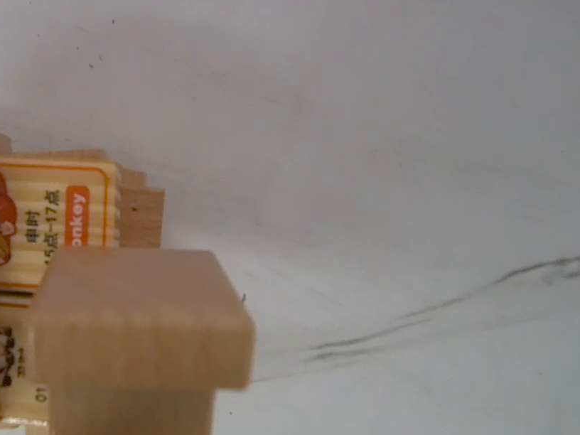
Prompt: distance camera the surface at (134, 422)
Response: 7.2 cm.

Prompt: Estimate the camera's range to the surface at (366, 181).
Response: 17.7 cm.

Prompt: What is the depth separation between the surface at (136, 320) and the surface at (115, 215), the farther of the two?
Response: 4.4 cm.

